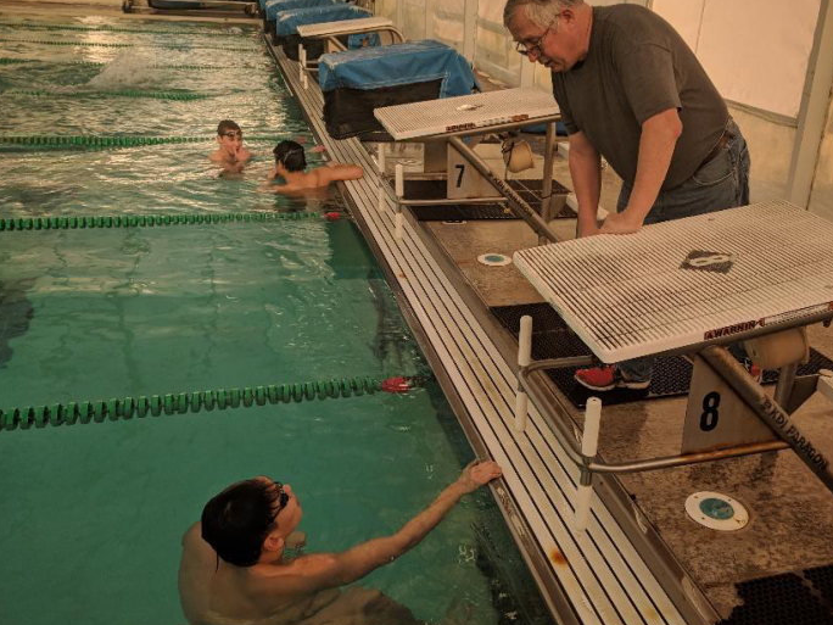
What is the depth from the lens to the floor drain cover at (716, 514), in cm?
264.3
